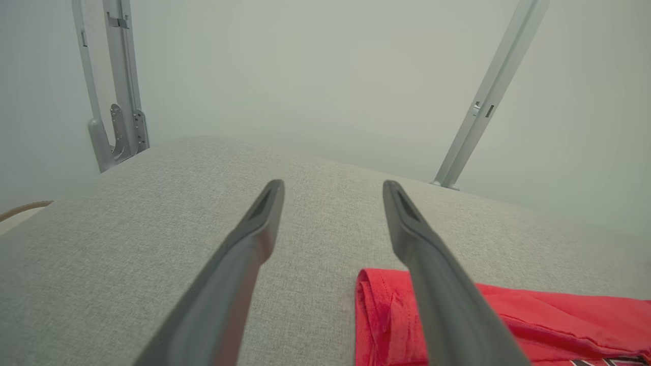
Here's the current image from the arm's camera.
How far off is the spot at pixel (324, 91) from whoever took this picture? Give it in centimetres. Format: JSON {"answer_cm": 70.3}
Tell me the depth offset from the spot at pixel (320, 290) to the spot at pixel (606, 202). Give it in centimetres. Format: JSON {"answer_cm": 54.7}
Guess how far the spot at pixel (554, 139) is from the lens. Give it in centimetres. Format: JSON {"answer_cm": 70.0}
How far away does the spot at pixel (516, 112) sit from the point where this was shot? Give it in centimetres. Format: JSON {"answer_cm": 67.7}
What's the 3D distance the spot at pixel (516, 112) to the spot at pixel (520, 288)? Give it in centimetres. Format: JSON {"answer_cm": 59.3}
